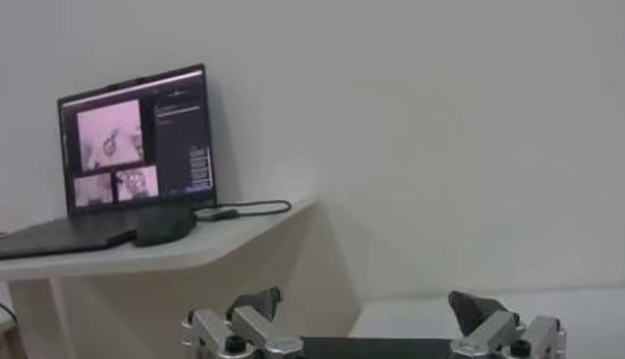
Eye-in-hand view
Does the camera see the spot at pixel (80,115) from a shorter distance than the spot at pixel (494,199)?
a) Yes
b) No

b

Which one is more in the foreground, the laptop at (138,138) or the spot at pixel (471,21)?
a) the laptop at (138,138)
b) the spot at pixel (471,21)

b

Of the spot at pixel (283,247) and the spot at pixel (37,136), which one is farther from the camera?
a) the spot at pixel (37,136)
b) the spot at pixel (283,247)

a

